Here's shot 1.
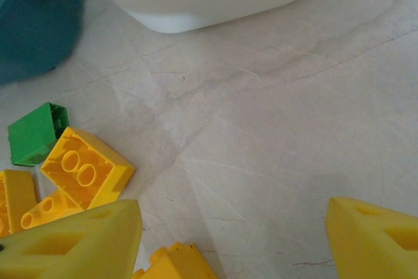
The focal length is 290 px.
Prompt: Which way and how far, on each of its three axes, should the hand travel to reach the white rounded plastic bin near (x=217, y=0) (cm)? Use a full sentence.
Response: The hand-frame displacement from the fingertips to the white rounded plastic bin near (x=217, y=0) is 0.8 cm to the left, 5.5 cm up and 10.1 cm forward.

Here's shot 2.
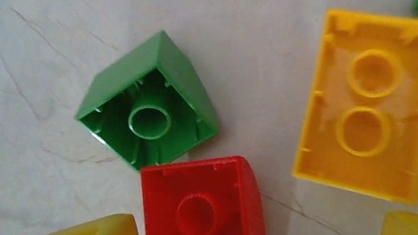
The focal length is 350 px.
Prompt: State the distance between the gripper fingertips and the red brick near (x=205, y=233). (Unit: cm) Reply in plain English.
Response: Distance from the fingertips to the red brick near (x=205, y=233): 1.6 cm.

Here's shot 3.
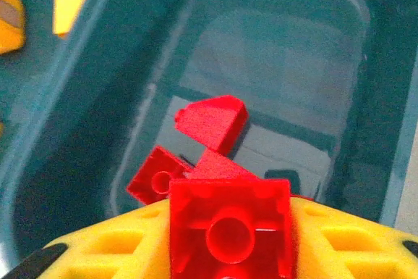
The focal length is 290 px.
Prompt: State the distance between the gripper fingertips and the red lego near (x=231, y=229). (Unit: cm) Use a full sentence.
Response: Right now, the red lego near (x=231, y=229) is 2.0 cm from the gripper tips.

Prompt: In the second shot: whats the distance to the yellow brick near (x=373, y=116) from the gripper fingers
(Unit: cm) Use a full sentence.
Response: The distance from the fingertips to the yellow brick near (x=373, y=116) is 4.3 cm.

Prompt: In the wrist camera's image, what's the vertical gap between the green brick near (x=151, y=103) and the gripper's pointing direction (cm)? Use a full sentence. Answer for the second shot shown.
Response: Relative to where the jaws point in the wrist view, the green brick near (x=151, y=103) is 2.4 cm up.

